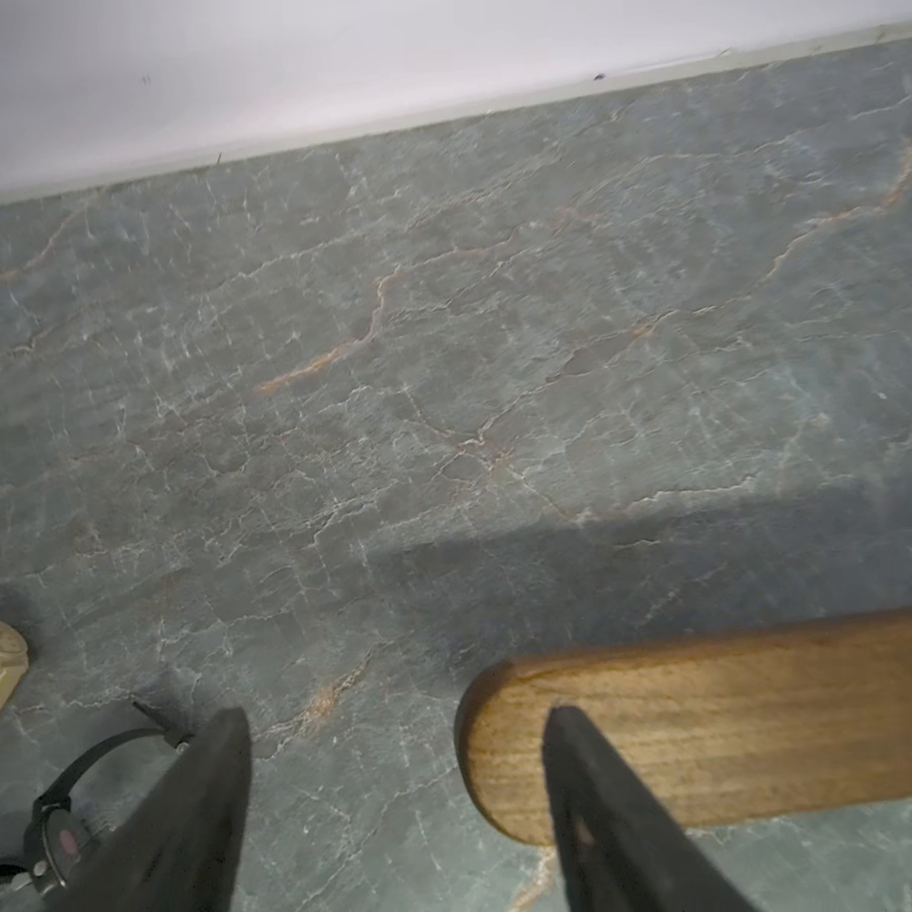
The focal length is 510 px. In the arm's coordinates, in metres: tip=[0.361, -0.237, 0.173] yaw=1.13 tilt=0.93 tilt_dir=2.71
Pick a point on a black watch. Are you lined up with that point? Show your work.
Black watch: at (60, 830)
Spot straight below the gripper: (392, 729)
Offset right in the picture: about -0.135 m
Offset up in the picture: about -0.034 m
Picture right, in the arm's axes = (cos(yaw), sin(yaw)) = (cos(1.13), sin(1.13)) = (0.427, 0.904)
Picture up, in the arm's axes = (-sin(yaw), cos(yaw)) = (-0.904, 0.427)
Move = offset right * picture right + offset up * picture up = -0.135 * (0.427, 0.904) + (-0.034) * (-0.904, 0.427) = (-0.027, -0.137) m
Goal = tip + move = (0.361, -0.237) + (-0.027, -0.137) = (0.334, -0.374) m
Distance to move = sqrt((-0.027)^2 + (-0.137)^2) = 0.140 m
Lined up (within 0.02 m)? 0.140 >= 0.02, so no
